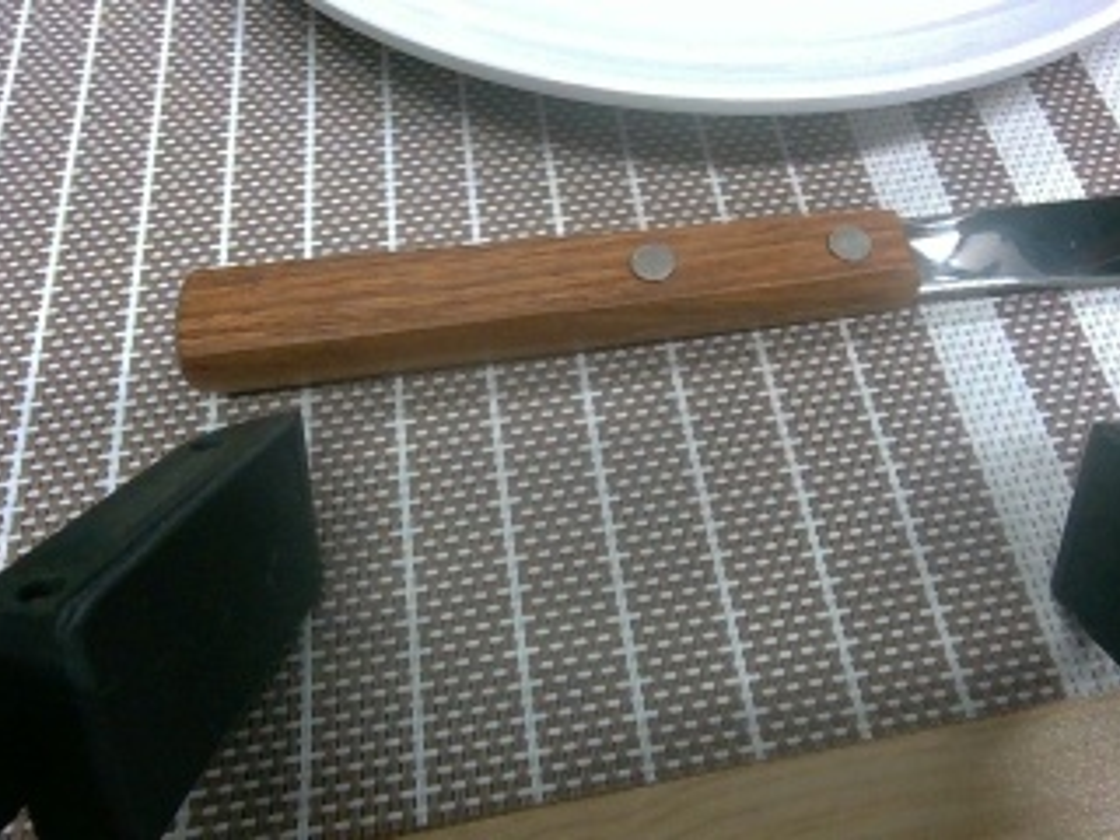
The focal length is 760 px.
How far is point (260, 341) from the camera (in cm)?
9.4
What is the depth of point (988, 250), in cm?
11.3
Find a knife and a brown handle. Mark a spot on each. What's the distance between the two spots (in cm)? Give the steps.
Knife: pixel (299, 323), depth ≈ 9.5 cm
Brown handle: pixel (351, 316), depth ≈ 9.6 cm
Gap in the image plane ≈ 0.6 cm
Depth gap = 9.6 - 9.5 = 0.1 cm
Total distance = sqrt(gap in the image plane^2 + depth gap^2) = sqrt(0.6^2 + 0.1^2) = 0.6 cm
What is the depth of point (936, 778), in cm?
8.6
